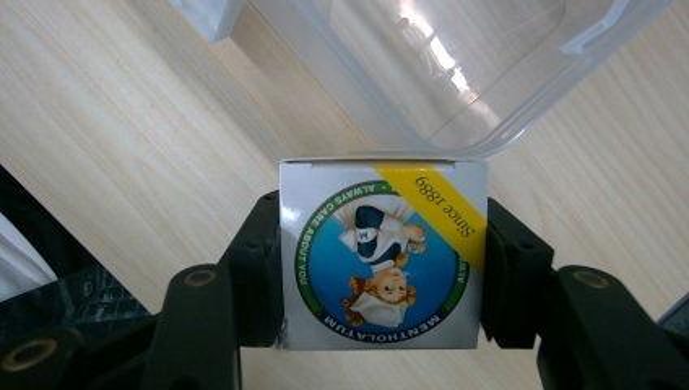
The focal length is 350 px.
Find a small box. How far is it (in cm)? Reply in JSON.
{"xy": [384, 223], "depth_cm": 7.4}
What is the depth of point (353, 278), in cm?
7.4
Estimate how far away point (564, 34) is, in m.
0.250
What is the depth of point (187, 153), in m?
0.235
